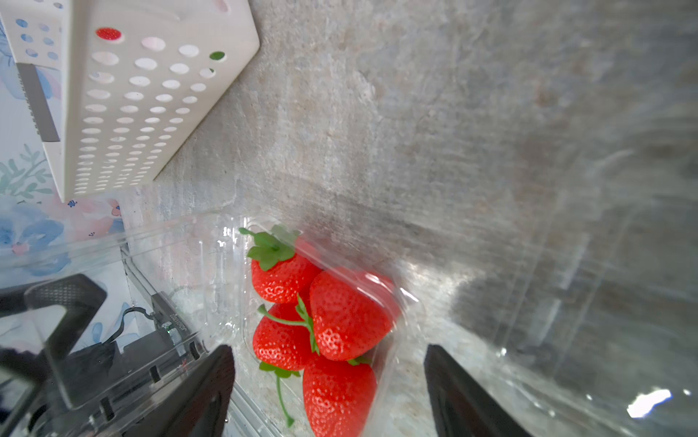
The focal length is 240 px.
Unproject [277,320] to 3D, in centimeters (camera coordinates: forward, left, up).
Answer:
(14.2, 3.2, -5.5)

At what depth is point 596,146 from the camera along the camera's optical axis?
0.072 m

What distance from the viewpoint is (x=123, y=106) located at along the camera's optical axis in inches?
5.75

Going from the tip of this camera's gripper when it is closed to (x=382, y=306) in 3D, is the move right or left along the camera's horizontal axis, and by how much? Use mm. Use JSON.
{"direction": "right", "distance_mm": 24}

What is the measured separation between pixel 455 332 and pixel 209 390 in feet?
0.325

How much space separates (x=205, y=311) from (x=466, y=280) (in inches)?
11.67

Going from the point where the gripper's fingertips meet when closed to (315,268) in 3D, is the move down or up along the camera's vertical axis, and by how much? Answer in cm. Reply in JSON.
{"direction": "up", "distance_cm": 2.4}

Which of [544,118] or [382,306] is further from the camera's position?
[382,306]

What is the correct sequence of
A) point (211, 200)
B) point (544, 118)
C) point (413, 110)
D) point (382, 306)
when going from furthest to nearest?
point (211, 200) → point (382, 306) → point (413, 110) → point (544, 118)

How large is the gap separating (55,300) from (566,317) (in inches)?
7.97

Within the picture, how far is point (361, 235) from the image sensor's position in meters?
0.130

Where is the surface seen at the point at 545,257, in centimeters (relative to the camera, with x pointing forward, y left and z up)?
(8.4, -7.3, -1.3)

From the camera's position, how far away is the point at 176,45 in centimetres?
11.8

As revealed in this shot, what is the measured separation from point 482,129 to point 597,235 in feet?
0.152

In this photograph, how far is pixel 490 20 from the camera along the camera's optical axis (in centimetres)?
8.0

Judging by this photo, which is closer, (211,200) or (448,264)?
(448,264)

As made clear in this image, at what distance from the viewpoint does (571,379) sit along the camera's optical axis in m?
0.087

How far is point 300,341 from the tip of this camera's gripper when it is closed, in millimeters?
50

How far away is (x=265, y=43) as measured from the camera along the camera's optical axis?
0.470 feet

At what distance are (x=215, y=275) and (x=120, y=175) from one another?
13.3cm

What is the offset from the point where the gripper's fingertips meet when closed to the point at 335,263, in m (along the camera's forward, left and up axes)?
(0.049, -0.001, 0.026)

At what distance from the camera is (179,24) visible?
0.108 metres

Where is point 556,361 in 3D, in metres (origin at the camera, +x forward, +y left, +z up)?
(0.088, -0.081, -0.048)

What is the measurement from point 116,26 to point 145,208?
32.4 centimetres

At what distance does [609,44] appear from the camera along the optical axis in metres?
0.066

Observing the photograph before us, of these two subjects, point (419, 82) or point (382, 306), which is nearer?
point (419, 82)

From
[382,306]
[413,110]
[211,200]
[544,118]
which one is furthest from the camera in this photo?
[211,200]
